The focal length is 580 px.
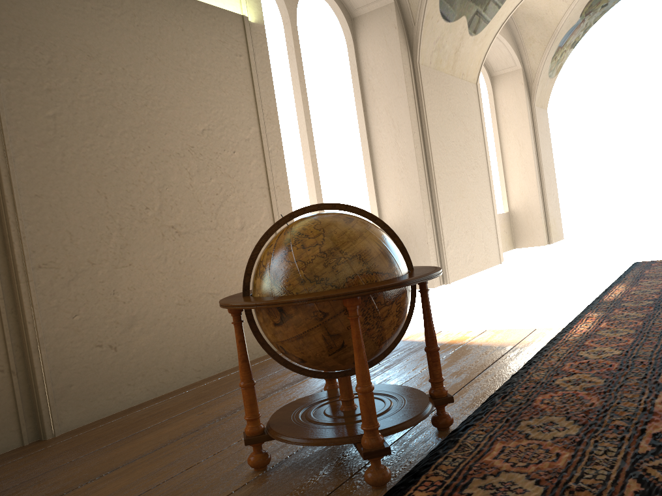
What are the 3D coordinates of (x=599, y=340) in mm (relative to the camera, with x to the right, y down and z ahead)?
(2295, 793, 4931)

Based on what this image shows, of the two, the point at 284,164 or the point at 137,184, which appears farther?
the point at 284,164

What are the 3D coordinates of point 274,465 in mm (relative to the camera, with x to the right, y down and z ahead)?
(-320, 1245, 3280)

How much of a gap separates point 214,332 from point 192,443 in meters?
2.20

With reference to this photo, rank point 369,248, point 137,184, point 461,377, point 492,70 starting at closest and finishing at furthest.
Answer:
1. point 369,248
2. point 461,377
3. point 137,184
4. point 492,70

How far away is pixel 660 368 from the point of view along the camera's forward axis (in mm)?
3916

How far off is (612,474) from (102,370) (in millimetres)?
3988

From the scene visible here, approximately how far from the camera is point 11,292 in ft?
14.7

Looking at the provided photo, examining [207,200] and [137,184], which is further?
[207,200]

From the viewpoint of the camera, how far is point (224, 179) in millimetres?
6377

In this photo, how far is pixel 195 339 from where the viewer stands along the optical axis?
5.80 meters

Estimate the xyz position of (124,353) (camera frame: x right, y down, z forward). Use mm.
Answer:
(-1830, 938, 5118)

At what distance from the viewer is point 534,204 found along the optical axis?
56.3 ft

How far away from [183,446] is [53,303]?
173 cm

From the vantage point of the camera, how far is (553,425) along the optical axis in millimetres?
3203

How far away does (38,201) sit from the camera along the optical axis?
4636 mm

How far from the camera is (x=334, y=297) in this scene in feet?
8.89

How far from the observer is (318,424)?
10.4 ft

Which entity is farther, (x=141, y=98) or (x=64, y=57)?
(x=141, y=98)

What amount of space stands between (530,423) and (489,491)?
0.83m

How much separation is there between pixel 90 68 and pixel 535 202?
14504 millimetres

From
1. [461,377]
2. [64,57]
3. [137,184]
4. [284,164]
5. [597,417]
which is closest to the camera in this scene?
[597,417]

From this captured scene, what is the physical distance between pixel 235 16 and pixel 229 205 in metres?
2.28
